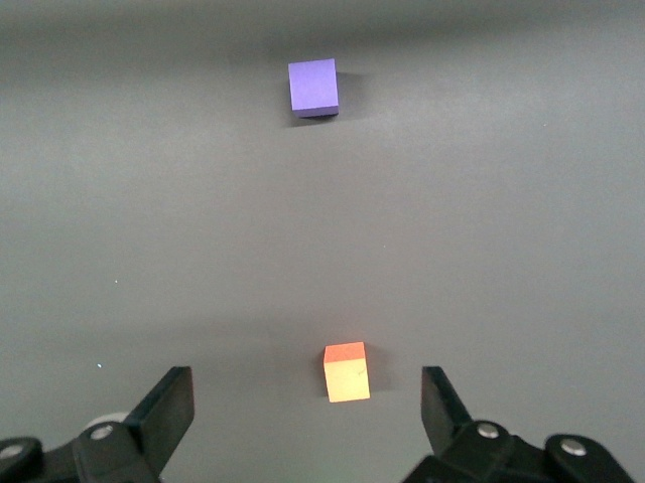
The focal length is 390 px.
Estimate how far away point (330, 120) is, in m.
0.572
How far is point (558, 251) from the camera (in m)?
0.578
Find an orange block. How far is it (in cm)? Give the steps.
Location: (346, 364)
Opposite edges: (342, 344), (349, 400)
Size in pixels = sqrt((349 - 342)**2 + (400 - 344)**2) = 56 px
Actual size ~ 8.2 cm
Depth = focal length * actual size / size in pixels = 390 * 8.2 / 56 = 57.1 cm
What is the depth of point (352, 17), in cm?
55.0
